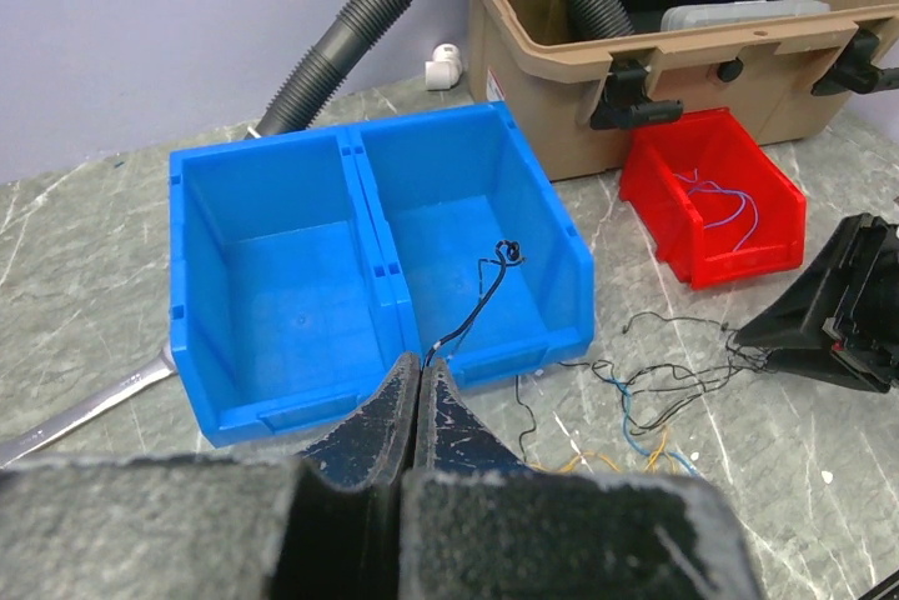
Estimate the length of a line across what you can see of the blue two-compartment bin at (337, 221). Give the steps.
Real size ≈ 30.0 cm
Opposite edges: (171, 304), (571, 224)
Apparent size = √((571 − 171)² + (304 − 224)²) = 408 px
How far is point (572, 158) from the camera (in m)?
0.580
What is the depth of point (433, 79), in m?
0.691
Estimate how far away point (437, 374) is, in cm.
12.7
